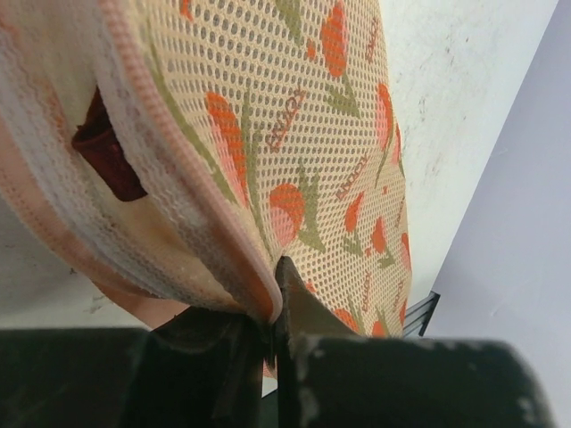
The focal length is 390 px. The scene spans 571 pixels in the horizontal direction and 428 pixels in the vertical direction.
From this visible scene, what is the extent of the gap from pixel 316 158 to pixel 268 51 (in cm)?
4.7

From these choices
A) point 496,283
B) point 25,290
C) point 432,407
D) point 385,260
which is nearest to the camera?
point 432,407

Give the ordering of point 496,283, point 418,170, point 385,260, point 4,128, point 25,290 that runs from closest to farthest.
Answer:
1. point 4,128
2. point 25,290
3. point 385,260
4. point 418,170
5. point 496,283

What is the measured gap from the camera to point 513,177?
649 millimetres

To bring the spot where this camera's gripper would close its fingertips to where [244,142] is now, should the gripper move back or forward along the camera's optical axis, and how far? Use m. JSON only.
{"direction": "back", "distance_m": 0.024}

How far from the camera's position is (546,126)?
61.9 cm

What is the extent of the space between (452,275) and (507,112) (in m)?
0.30

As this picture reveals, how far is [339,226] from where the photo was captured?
0.18m

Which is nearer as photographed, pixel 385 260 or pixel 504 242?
pixel 385 260

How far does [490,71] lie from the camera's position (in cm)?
44.5

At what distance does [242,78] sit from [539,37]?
629 millimetres

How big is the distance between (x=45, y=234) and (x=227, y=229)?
0.04 m

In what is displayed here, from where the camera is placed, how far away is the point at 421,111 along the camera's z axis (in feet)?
1.11

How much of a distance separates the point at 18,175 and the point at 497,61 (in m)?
0.51

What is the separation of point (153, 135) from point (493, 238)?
716 mm

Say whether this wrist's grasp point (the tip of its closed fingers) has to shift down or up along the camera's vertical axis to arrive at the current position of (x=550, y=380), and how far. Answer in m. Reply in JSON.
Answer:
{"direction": "down", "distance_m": 0.253}

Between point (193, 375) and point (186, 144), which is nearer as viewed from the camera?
point (193, 375)

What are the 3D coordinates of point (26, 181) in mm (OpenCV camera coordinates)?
(-50, -6, 73)

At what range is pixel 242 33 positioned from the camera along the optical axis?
0.392 ft

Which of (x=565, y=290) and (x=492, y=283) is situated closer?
(x=565, y=290)

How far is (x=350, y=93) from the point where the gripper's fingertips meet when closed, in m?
0.08

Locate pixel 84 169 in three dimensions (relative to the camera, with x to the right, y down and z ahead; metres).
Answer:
(-0.039, -0.009, 0.075)

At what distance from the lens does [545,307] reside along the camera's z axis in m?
0.63

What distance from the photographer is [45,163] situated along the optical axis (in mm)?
72

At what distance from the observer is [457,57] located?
35.3cm

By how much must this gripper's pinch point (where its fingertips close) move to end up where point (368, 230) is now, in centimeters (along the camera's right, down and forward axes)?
(5.1, -1.0, 5.7)

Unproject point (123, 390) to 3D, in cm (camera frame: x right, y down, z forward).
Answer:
(-1.3, 1.5, 3.1)
